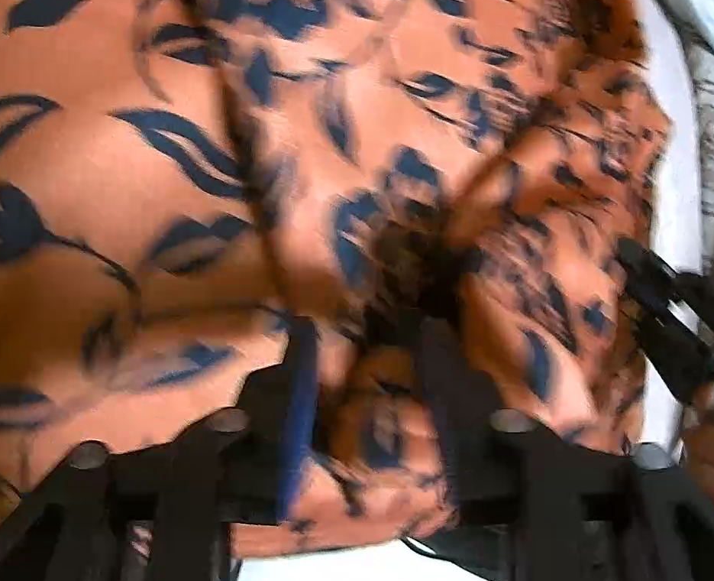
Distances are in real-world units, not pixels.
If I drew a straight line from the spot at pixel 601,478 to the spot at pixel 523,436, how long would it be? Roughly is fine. The actual distance between the spot at pixel 601,478 and the spot at pixel 523,436 is close to 17 millimeters.
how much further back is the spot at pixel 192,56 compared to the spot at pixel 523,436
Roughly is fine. Along the optical axis, the spot at pixel 192,56 is offset behind the spot at pixel 523,436 by 42 millimeters.
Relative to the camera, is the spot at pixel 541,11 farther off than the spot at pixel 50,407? Yes
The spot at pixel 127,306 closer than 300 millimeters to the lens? Yes
